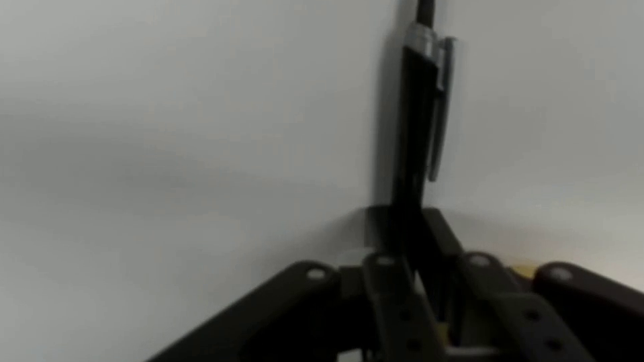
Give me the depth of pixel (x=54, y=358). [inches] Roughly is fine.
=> It's roughly 9 inches from the lens.
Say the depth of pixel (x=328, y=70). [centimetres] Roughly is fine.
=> The depth is 16 centimetres.
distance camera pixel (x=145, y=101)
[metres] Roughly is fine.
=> The camera is 0.17 metres from pixel (x=145, y=101).
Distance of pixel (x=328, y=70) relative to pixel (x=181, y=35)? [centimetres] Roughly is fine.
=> About 5 centimetres.
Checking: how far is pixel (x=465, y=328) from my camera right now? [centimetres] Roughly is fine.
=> It's roughly 12 centimetres from the lens.
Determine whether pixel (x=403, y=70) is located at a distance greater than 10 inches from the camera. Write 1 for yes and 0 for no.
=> 0
